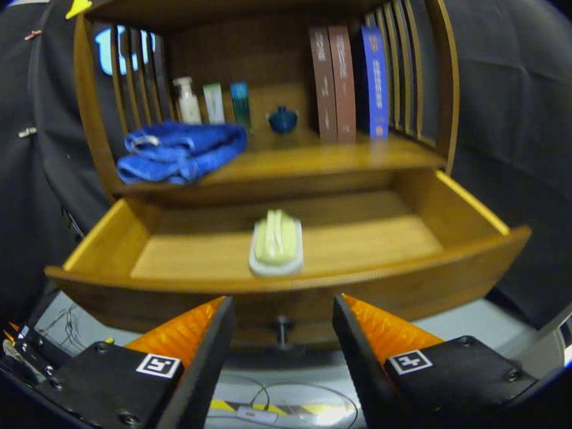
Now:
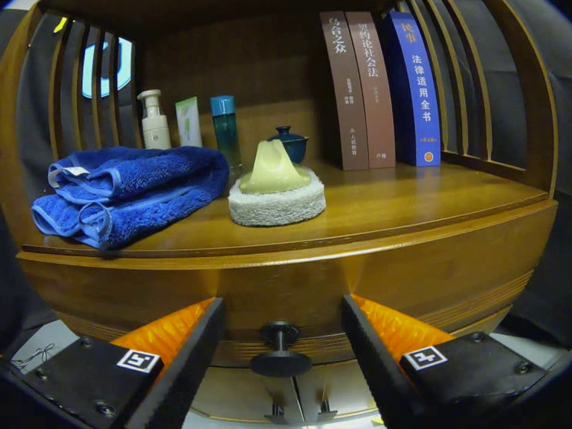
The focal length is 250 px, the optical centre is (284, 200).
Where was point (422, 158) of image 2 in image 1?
[374, 130]
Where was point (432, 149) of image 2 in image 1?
[381, 125]
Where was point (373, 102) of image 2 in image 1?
[341, 95]
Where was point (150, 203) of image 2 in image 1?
[209, 156]
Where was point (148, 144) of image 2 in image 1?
[185, 118]
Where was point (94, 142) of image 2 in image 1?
[145, 116]
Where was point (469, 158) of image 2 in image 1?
[406, 132]
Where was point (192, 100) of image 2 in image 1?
[216, 86]
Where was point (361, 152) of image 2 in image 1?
[332, 127]
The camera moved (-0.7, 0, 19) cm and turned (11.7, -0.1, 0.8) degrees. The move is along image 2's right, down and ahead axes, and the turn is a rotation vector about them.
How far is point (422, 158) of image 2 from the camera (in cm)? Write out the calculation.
In image 1: (374, 130)
Lens distortion: too large to triangulate
Depth ≈ 29.9 cm
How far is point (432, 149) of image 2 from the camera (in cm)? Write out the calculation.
In image 1: (381, 125)
Lens distortion: too large to triangulate
Depth ≈ 29.3 cm
